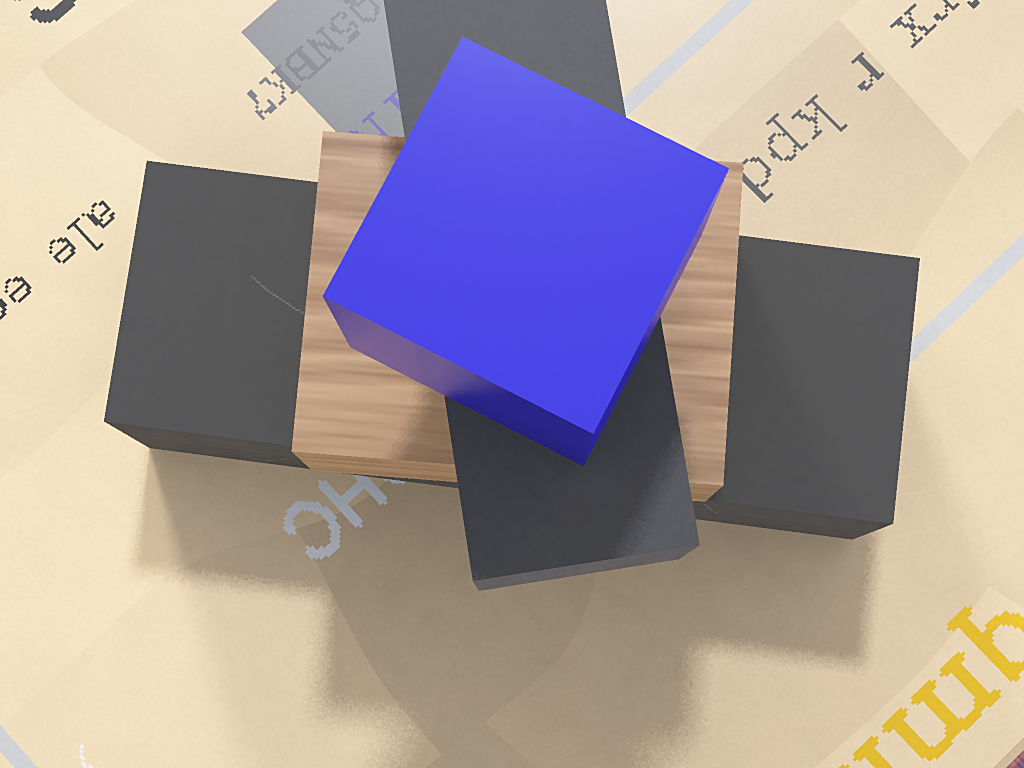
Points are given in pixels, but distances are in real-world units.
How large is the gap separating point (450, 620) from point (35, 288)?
96 millimetres

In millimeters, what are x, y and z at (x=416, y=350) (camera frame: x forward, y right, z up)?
(210, -11, 4)

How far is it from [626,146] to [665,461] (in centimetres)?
4.7

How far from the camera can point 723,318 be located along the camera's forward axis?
272mm

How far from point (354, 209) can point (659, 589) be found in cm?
9.6

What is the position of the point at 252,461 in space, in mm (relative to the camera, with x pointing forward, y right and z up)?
(333, -46, -14)

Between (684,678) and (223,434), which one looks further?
(684,678)

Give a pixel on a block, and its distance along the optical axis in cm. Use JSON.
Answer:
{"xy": [522, 250], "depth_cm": 20.7}

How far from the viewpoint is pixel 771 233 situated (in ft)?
1.11

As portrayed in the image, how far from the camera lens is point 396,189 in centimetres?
20.8

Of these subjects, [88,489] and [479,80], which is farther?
[88,489]

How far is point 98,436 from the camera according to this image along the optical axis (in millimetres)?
334

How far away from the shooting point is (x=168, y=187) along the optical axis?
303 mm

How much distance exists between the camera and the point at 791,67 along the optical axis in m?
0.34

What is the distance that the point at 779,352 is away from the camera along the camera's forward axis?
29.8 centimetres

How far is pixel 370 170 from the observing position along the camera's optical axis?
0.28 m

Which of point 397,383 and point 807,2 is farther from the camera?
point 807,2
